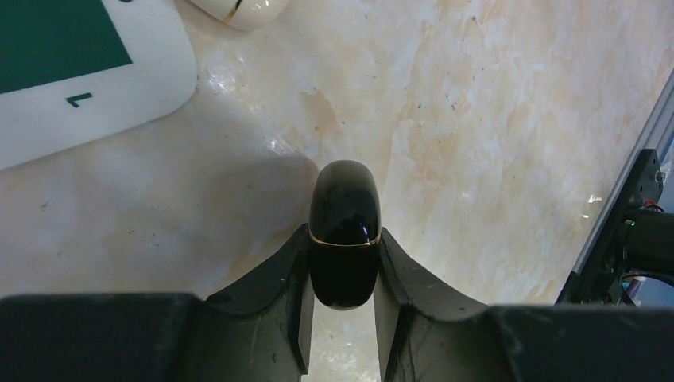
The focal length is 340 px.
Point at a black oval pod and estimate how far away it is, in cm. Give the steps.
Pixel: (345, 222)
Edges: (341, 309), (347, 161)
Size in the image = √((347 − 341)² + (309 − 161)²) = 148 px
True size ≈ 5.2 cm
Depth = focal length × true size / size in the image = 340 × 5.2 / 148 = 11.9 cm
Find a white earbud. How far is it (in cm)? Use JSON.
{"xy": [246, 15], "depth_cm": 11.2}
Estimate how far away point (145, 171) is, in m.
0.12
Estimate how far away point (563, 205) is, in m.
0.29
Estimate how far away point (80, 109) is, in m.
0.10
